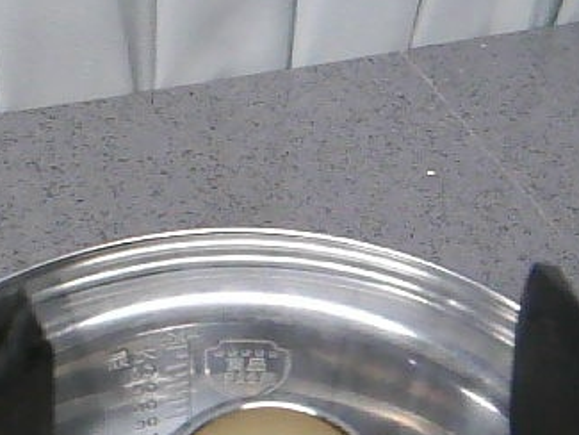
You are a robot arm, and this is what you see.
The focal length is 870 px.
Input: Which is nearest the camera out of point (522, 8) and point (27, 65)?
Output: Closer: point (27, 65)
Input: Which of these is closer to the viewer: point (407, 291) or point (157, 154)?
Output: Point (407, 291), I think.
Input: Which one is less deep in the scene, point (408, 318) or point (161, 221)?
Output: Point (408, 318) is nearer.
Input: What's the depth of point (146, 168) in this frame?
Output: Depth: 49.7cm.
